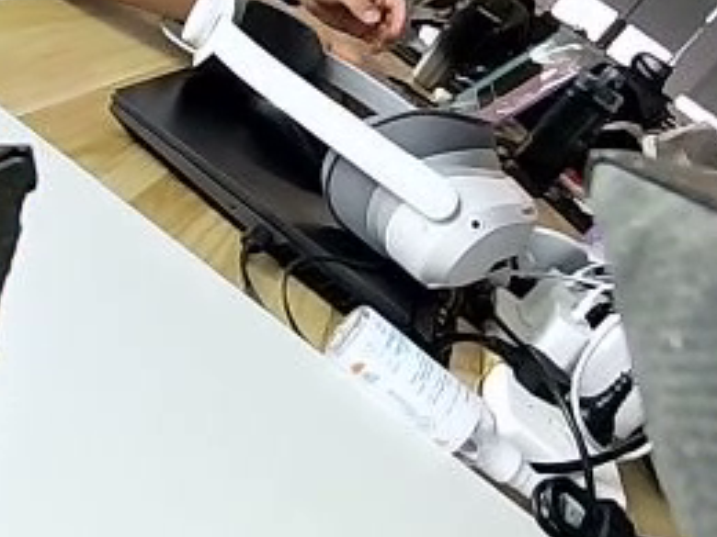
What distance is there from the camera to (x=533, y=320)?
2.030 ft

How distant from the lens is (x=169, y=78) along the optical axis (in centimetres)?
60.8

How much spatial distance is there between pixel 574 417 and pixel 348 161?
21.6 cm

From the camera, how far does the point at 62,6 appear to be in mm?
654

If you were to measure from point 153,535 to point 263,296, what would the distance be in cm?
19.7

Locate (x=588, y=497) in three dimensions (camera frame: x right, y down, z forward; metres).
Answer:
(0.128, 0.126, 0.499)

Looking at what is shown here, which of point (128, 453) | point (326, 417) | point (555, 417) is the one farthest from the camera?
point (555, 417)

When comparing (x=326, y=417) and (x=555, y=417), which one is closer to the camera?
(x=326, y=417)

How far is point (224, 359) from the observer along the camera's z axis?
395mm

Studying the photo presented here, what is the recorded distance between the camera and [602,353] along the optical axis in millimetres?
589

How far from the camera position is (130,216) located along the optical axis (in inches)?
17.16

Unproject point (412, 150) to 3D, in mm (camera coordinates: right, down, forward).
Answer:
(35, -78, 543)

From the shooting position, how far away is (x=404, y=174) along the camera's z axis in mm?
535

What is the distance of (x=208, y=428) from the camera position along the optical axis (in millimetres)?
352

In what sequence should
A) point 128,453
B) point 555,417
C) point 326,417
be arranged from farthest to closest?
point 555,417 → point 326,417 → point 128,453

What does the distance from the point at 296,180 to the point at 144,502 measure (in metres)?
0.324

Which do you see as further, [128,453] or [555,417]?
[555,417]

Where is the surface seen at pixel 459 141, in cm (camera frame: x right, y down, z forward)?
(6.7, -8.6, 55.8)

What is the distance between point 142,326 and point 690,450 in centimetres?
31.9

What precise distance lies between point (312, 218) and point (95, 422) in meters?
0.269

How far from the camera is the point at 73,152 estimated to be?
46.6 cm

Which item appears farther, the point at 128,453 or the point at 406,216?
the point at 406,216

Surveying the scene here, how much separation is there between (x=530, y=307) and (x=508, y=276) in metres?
0.027
